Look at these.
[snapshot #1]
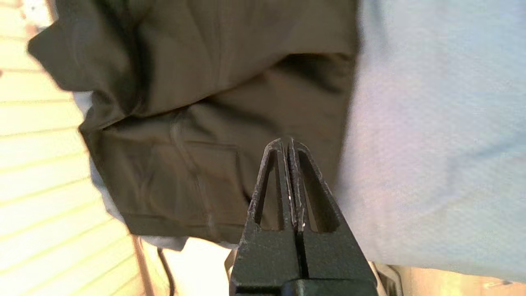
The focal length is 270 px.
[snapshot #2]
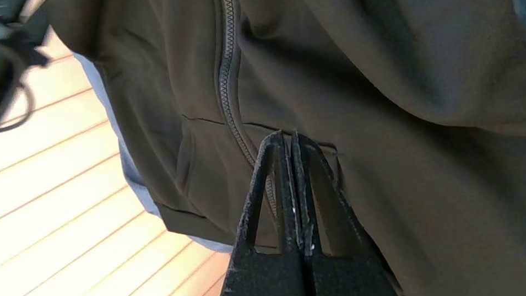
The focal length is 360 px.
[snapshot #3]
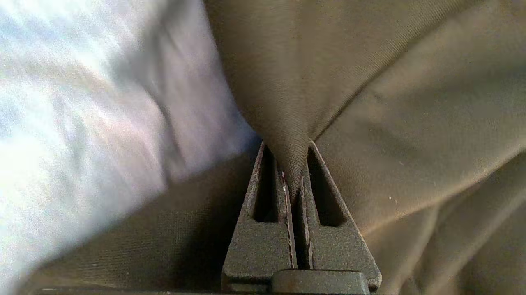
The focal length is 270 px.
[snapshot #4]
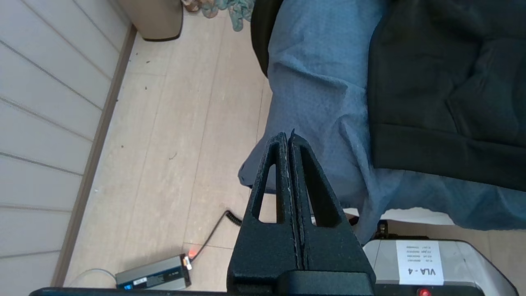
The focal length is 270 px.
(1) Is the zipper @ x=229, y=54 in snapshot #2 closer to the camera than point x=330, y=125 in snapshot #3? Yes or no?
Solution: no
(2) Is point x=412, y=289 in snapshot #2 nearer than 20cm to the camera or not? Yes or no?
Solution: no
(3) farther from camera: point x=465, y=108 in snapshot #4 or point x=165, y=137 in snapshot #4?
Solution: point x=165, y=137 in snapshot #4
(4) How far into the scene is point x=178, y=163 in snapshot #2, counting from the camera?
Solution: around 42.3cm
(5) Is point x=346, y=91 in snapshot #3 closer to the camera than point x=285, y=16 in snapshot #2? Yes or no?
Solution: yes
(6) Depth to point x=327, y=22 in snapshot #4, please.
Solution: around 39.0cm
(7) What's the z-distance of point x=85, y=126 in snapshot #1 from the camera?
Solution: around 46.7cm
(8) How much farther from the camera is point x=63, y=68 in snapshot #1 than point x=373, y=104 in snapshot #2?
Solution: 26.7cm
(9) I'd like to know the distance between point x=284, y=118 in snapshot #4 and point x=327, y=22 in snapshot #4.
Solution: around 15.6cm
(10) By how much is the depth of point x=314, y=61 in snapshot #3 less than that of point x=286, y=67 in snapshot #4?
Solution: 24.6cm
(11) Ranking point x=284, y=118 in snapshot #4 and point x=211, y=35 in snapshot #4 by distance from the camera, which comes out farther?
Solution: point x=211, y=35 in snapshot #4
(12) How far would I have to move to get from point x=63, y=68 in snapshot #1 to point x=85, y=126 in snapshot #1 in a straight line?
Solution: around 13.6cm
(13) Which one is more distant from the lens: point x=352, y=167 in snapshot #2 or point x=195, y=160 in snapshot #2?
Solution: point x=195, y=160 in snapshot #2
